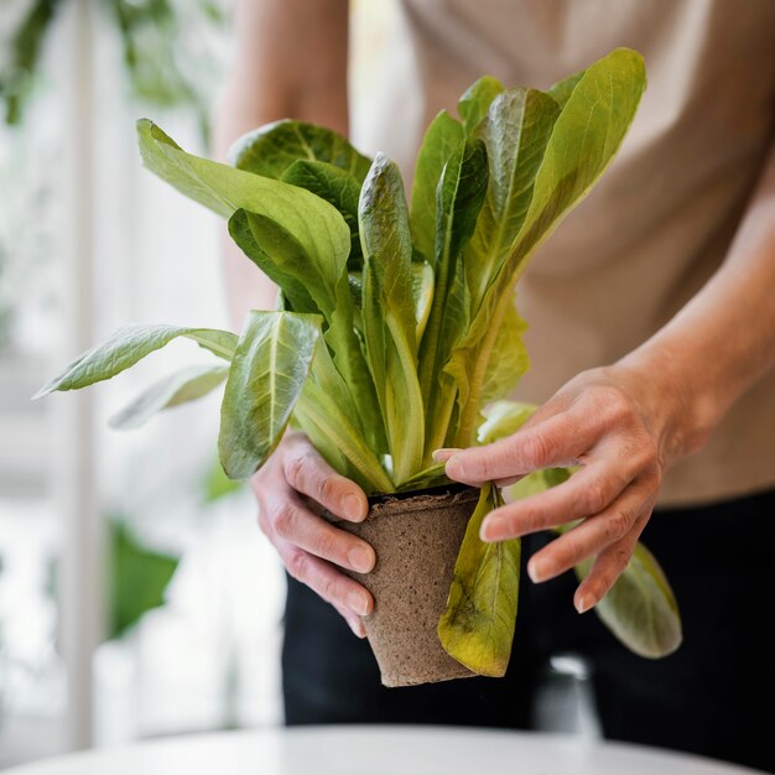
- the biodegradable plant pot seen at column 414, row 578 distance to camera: 68.8 centimeters.
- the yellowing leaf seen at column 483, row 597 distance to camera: 66.5 centimeters.
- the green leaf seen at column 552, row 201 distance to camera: 68.1 centimeters.
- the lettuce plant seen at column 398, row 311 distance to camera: 68.5 centimeters.
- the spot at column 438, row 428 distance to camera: 72.2 centimeters.
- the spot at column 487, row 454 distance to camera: 63.8 centimeters.
